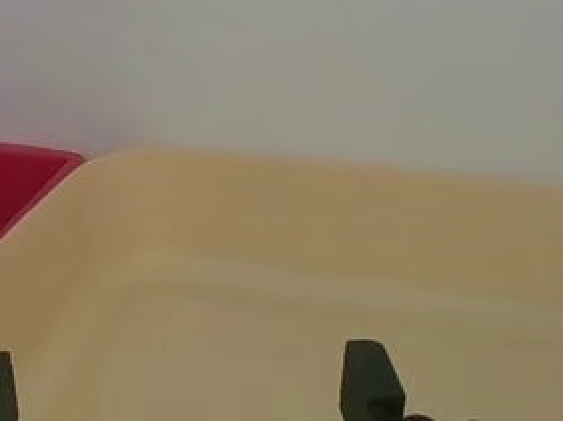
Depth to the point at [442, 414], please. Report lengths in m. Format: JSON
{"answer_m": 0.394}

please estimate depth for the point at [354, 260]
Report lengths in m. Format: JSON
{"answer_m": 0.466}

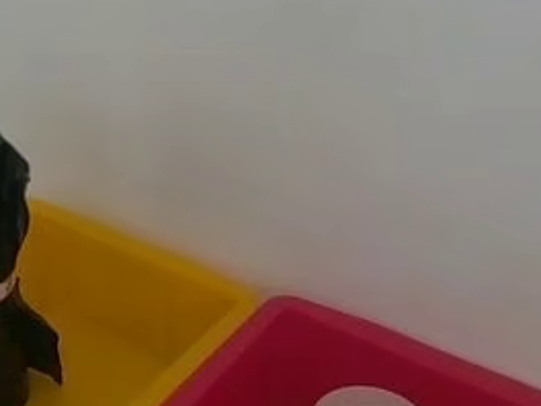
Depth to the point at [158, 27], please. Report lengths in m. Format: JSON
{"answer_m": 0.407}

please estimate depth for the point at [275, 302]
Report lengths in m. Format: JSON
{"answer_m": 0.411}

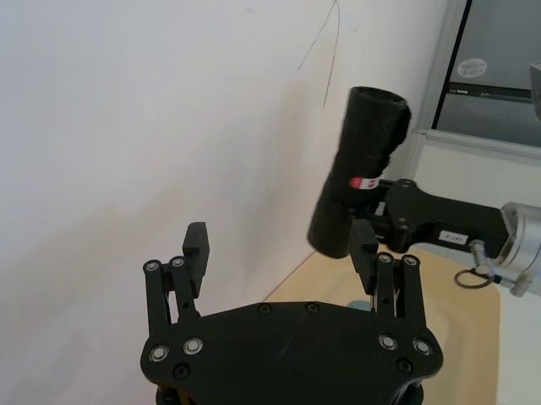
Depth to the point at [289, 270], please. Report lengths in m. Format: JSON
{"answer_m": 0.502}

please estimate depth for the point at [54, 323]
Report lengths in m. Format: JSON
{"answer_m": 0.189}

